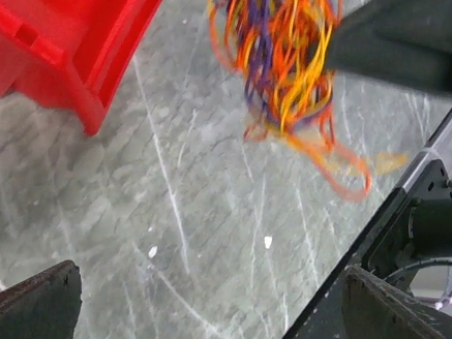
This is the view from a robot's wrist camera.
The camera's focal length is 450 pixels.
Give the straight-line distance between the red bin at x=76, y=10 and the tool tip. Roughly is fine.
9 in
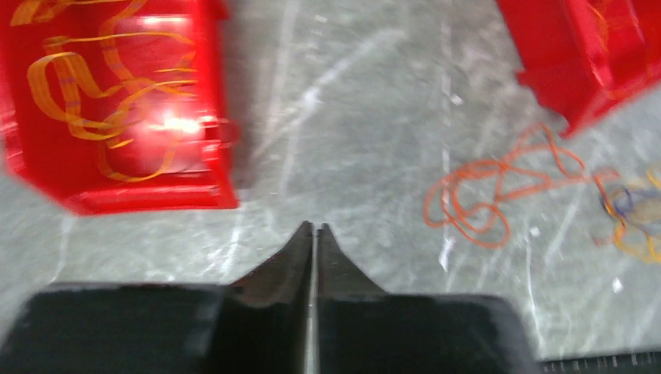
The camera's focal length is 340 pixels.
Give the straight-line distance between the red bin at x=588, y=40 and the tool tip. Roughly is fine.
8 in
